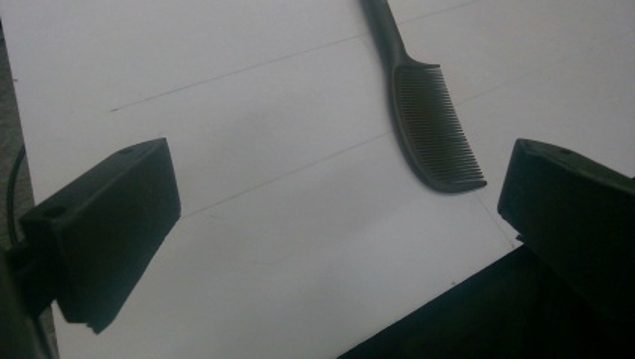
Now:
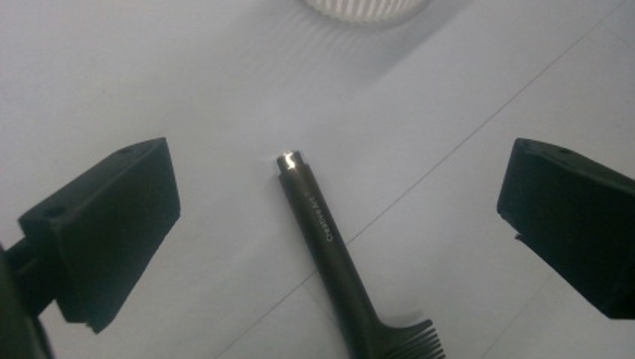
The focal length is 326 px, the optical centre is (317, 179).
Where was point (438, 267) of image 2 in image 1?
[449, 50]
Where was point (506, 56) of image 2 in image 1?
out of view
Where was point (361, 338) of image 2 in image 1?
[391, 61]
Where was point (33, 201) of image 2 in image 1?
out of view
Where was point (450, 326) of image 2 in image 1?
[451, 78]
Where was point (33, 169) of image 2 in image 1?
out of view
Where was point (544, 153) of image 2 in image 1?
on the gripper
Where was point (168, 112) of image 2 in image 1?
out of view
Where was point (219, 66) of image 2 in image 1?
out of view
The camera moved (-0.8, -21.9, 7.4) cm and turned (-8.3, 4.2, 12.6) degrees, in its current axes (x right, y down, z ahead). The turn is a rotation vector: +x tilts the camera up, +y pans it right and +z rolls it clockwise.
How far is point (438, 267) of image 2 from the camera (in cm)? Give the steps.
Same point in image 1: (449, 50)
Lens distortion: small
Corrected for the turn = (449, 50) rotated by (8.3, -4.2, -12.6) degrees = (393, -29)
Shift in y = -29 - 267 = -296 px
Pixels from centre = -29 - 179 = -208 px
Depth = (focal length × move down - pixels from centre × move ahead) / shift = (326 × (-21.9) - (-208) × 7.4) / (-296) = (-7139.4 - (-1539.2)) / (-296) = -5600.2 / (-296) = 18.9 cm
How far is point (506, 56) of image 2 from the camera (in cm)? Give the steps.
Same point in image 1: out of view, so can't triangulate
Depth ≈ 23.6 cm
